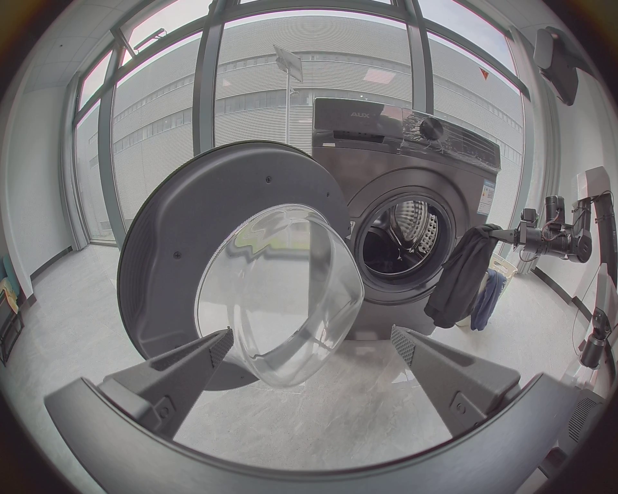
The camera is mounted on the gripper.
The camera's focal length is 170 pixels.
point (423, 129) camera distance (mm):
299
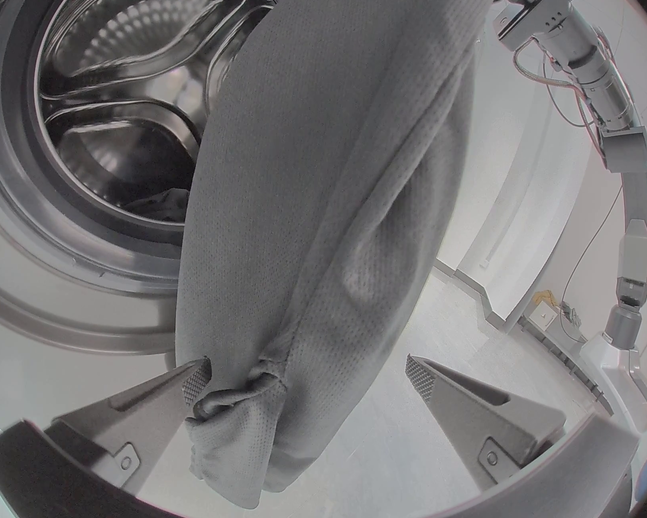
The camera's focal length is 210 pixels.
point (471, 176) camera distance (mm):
1765
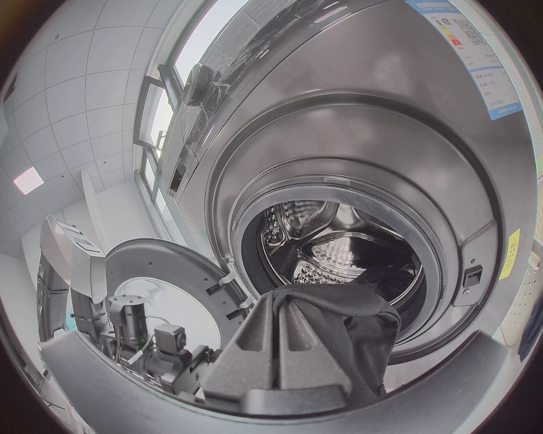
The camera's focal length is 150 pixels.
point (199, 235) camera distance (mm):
320
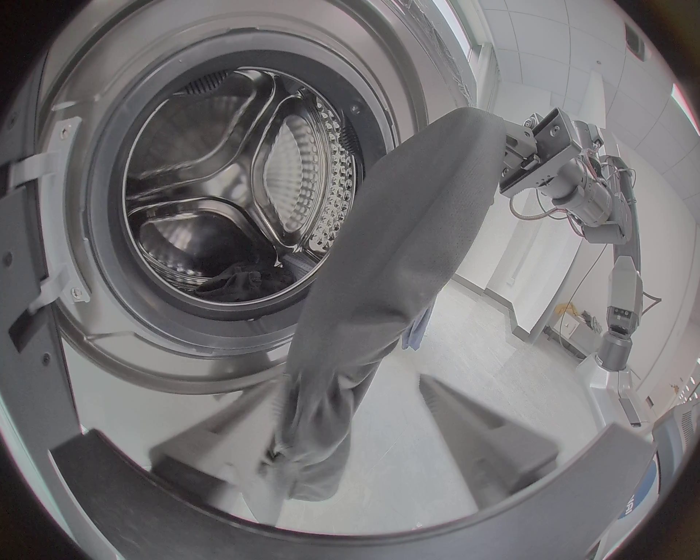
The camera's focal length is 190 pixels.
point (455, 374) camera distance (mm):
659
